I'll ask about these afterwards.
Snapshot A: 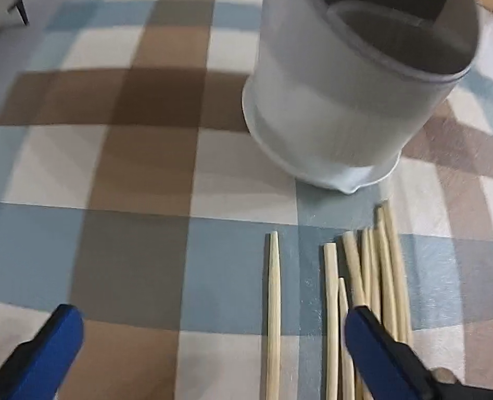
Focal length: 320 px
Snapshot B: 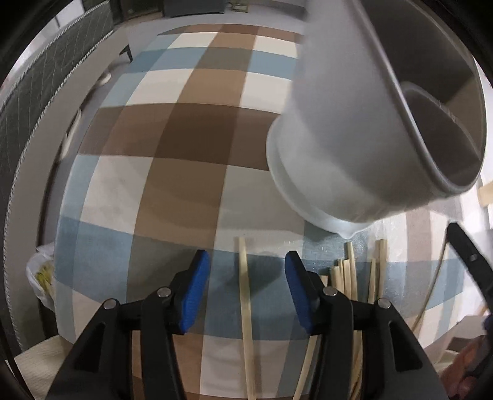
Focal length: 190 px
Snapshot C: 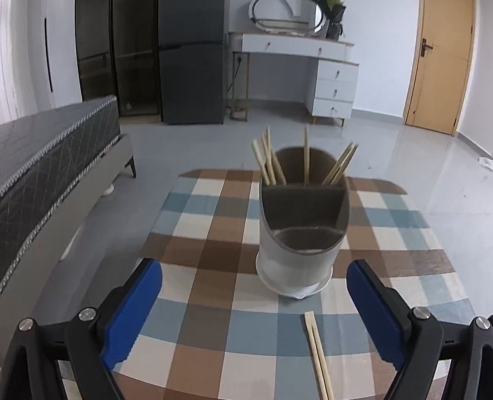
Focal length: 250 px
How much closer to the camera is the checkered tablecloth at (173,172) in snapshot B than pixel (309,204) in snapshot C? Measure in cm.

15.6 cm

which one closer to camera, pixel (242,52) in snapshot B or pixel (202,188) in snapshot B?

pixel (202,188) in snapshot B

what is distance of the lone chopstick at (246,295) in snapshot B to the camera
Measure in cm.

about 13.0 cm

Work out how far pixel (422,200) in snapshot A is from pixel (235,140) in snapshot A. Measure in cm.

about 13.8 cm

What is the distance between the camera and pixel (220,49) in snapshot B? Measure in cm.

about 19.9 cm

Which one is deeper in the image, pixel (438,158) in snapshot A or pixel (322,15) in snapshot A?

pixel (438,158) in snapshot A

